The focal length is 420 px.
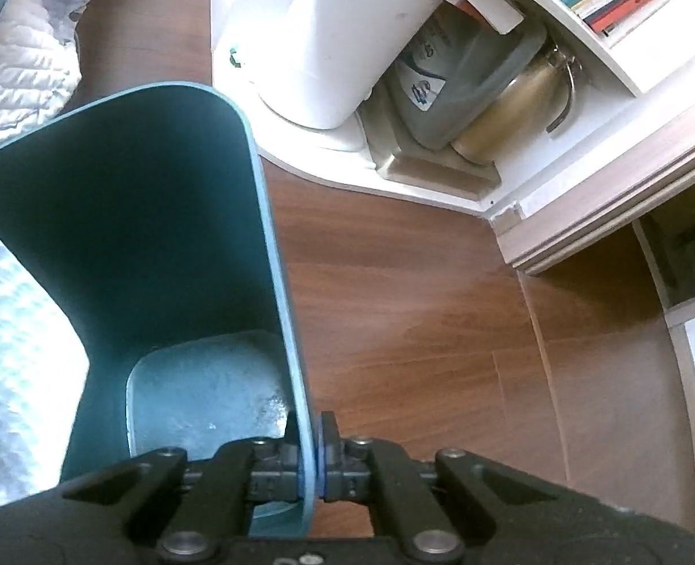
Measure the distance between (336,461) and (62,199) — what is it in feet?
0.646

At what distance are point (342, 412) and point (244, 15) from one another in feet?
2.027

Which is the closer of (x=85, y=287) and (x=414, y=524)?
(x=414, y=524)

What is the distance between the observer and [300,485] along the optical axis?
0.293ft

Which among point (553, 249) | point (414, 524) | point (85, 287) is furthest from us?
point (553, 249)

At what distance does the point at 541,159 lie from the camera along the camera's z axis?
2.251 ft

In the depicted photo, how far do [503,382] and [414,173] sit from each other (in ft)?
1.244

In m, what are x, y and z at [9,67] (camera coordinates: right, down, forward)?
(-0.192, -0.134, 0.162)

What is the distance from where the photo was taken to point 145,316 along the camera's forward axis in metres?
0.310

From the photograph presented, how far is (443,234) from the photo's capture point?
72.8 cm

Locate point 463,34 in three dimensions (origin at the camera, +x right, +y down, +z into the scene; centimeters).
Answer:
(17.8, -36.9, 53.2)

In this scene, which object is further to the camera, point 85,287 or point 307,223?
point 307,223

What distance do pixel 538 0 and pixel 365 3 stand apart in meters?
0.212

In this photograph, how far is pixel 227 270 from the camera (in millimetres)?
272

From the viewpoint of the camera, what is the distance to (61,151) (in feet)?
0.527

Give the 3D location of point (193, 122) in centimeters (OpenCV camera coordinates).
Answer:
(-6.6, -7.1, 16.6)

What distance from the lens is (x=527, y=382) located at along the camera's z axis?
0.692m

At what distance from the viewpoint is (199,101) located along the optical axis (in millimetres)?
156

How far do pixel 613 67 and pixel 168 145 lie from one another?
605 millimetres

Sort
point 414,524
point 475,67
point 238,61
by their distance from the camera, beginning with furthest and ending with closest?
point 238,61 > point 475,67 > point 414,524

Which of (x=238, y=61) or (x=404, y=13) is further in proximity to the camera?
(x=238, y=61)

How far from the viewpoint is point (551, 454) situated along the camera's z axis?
2.165ft

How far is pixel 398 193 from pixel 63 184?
1.874ft
